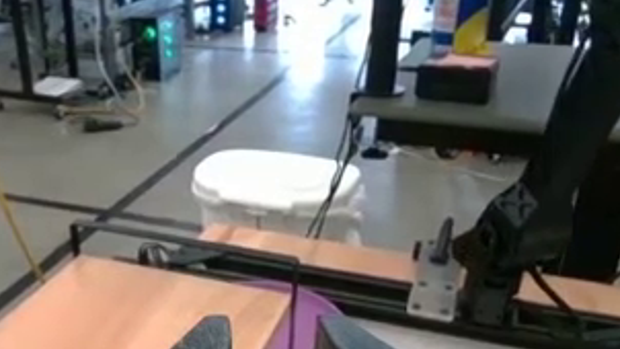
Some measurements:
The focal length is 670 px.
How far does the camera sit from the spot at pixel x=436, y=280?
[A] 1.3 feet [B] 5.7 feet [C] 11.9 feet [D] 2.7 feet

[D]

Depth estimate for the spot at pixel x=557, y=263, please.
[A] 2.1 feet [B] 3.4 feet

[B]

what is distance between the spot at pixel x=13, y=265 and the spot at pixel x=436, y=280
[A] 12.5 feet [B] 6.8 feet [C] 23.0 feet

[B]

